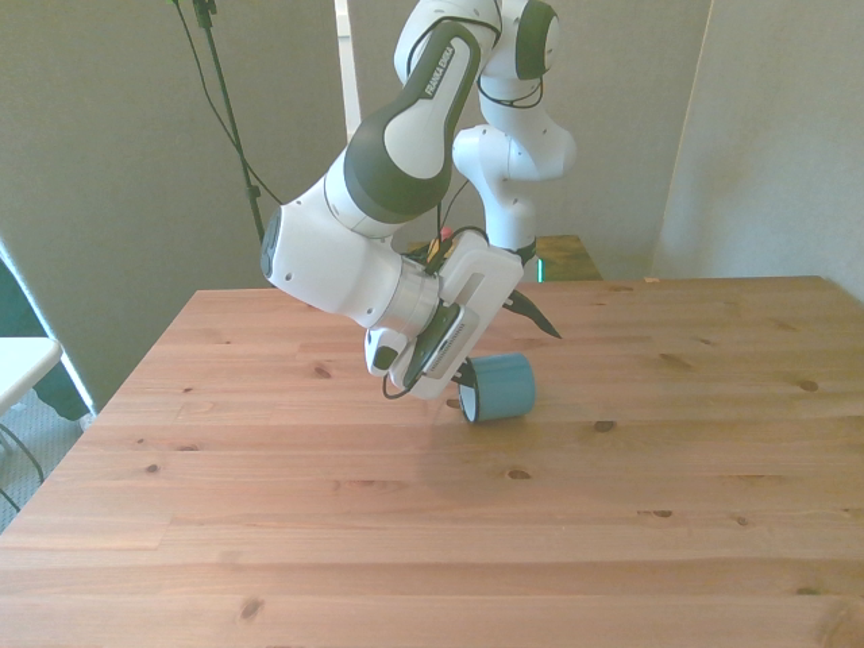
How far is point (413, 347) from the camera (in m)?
0.58
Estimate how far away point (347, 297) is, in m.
0.51
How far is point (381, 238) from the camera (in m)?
0.56
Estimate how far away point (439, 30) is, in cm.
54.6
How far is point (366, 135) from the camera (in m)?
0.46
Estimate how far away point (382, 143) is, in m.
0.45
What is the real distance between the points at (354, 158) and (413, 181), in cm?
5.6
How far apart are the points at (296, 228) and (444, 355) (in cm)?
21.9
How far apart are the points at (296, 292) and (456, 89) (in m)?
0.26
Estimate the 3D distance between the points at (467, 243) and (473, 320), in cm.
8.8
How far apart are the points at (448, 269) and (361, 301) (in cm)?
10.0
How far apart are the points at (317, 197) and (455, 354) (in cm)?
22.8
